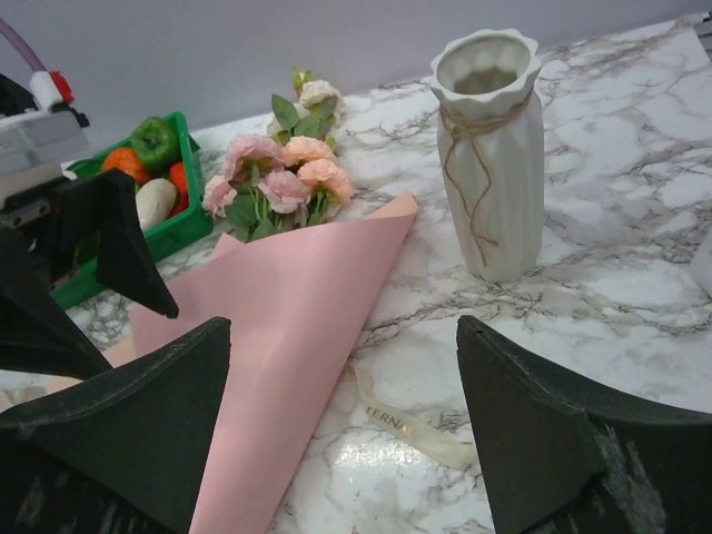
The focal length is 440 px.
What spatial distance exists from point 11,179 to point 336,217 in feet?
1.205

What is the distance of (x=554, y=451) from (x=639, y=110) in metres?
0.575

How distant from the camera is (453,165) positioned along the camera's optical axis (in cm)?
32.4

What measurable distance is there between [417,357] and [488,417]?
0.343 metres

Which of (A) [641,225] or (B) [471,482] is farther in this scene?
(A) [641,225]

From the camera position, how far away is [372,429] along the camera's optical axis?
0.429 metres

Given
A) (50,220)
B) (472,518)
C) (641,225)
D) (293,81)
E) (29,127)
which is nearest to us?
(29,127)

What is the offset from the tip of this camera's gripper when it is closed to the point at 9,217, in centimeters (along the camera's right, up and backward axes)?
(-20.0, 5.0, -10.6)

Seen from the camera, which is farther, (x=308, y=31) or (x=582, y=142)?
(x=308, y=31)

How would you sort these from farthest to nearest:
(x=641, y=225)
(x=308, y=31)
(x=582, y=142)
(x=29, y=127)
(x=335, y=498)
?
(x=308, y=31)
(x=582, y=142)
(x=641, y=225)
(x=335, y=498)
(x=29, y=127)

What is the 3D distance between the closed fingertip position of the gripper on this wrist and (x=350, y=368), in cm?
33.0

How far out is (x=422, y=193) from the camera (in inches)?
21.78

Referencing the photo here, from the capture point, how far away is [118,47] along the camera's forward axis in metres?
0.651

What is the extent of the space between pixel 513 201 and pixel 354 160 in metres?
0.320

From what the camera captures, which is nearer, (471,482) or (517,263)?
(471,482)

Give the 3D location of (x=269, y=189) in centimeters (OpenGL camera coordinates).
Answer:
(-10.8, 9.6, -52.8)

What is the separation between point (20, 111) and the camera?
0.982 feet

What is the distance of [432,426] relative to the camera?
413 mm

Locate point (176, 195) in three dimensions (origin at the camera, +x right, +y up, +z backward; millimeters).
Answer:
(-275, 111, -654)

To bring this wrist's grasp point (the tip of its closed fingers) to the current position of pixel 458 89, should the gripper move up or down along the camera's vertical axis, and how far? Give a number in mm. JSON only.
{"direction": "up", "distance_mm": 150}

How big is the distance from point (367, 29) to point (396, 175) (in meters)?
0.216

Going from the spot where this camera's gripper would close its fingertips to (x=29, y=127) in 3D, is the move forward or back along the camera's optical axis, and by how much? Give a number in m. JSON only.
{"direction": "forward", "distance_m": 0.080}

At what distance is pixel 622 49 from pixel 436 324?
45.0 centimetres

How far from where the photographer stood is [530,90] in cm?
28.0

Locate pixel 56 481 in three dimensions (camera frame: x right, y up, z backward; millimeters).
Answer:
(-45, -32, -64)

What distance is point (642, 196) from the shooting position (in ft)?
1.506

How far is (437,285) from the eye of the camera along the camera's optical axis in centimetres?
48.3
